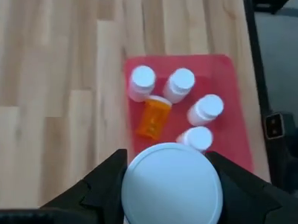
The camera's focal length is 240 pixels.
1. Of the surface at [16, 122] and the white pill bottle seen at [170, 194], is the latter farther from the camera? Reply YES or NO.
NO
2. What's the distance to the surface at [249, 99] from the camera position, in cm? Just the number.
47.9
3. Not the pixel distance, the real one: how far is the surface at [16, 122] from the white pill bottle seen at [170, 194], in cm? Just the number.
38.9
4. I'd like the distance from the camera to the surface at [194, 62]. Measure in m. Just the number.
0.405
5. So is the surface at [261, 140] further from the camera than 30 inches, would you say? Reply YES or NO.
NO
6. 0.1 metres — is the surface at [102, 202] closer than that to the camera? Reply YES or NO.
YES
